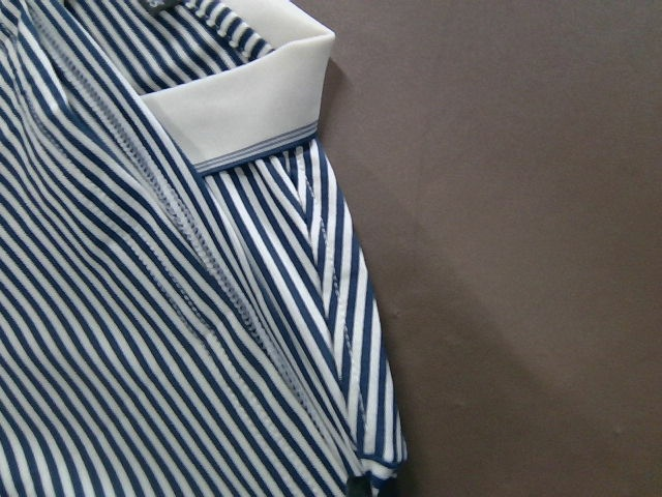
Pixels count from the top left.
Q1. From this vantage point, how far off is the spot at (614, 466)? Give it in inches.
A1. roughly 6.8 inches

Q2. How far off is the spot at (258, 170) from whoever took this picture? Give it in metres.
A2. roughly 0.195 metres

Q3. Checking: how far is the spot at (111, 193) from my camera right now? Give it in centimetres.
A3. roughly 19.7 centimetres

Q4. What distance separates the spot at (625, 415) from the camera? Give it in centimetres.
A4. roughly 17.3 centimetres

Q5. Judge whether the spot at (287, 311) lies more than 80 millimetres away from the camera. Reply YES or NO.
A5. YES

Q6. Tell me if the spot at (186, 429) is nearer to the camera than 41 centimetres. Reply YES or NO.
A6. YES

